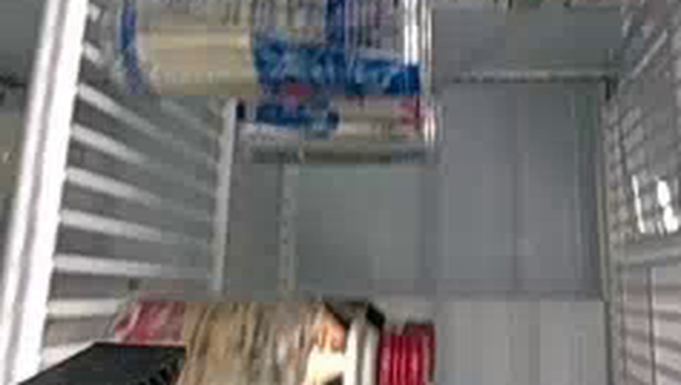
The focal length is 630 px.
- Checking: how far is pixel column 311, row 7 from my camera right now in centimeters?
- 24.7 cm.
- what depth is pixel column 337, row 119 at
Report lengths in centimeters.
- 39.9 cm.
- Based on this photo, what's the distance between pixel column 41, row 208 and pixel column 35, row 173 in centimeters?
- 1.3 cm.
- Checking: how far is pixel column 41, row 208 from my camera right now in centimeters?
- 23.3 cm.
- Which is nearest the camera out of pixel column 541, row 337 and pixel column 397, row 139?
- Pixel column 397, row 139.
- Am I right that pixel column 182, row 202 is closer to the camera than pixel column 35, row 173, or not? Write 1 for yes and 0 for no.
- 0
